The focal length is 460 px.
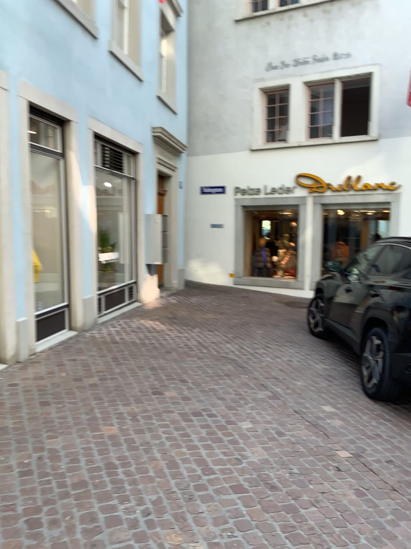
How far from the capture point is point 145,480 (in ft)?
8.58

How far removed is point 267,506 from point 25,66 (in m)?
4.48

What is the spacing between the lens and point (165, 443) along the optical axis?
10.1ft

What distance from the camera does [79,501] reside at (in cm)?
237

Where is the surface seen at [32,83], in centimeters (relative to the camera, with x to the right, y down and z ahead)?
(-177, -192, 464)

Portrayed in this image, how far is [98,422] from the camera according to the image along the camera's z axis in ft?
10.8

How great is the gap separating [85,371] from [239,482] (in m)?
2.18

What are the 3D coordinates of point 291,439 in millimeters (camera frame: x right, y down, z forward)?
(619, 1215, 3328)

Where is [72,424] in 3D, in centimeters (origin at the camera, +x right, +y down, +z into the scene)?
(-95, 107, 323)

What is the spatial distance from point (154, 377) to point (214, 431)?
120cm

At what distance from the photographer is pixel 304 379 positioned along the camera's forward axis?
15.6 ft

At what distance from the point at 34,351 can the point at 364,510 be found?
140 inches

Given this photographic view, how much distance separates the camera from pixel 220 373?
15.5 ft

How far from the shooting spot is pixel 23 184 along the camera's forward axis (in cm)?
450

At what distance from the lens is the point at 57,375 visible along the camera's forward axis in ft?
13.8

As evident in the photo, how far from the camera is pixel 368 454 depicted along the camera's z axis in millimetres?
3225
